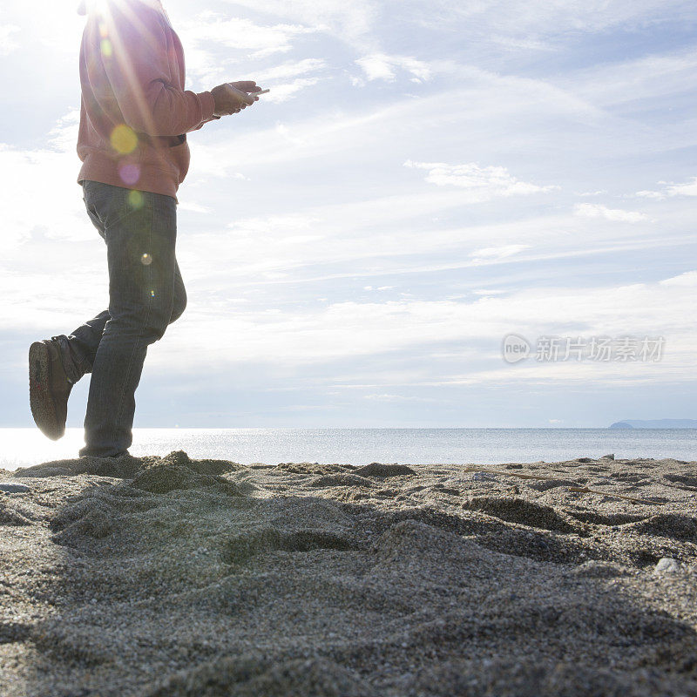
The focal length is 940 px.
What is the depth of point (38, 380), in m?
2.814
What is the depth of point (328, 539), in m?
1.957
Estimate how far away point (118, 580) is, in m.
1.775
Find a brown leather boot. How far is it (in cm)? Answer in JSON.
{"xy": [48, 388], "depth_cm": 282.4}
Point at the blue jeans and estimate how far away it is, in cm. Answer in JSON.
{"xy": [126, 312], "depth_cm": 277.5}
